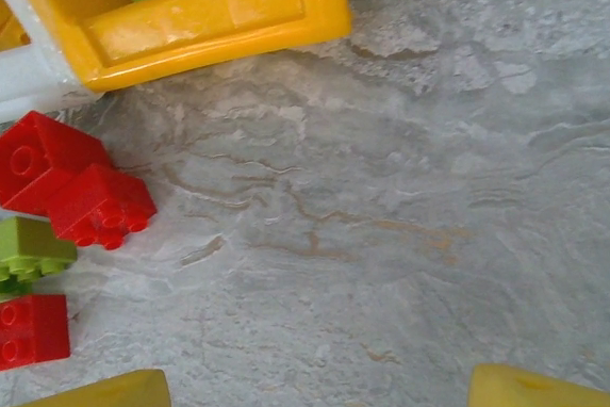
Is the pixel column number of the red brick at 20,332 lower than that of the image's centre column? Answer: Yes.
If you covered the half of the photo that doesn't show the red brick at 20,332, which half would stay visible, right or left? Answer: Left.
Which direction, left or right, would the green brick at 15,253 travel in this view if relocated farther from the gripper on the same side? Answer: Left.
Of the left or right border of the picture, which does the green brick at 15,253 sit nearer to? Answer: Left.
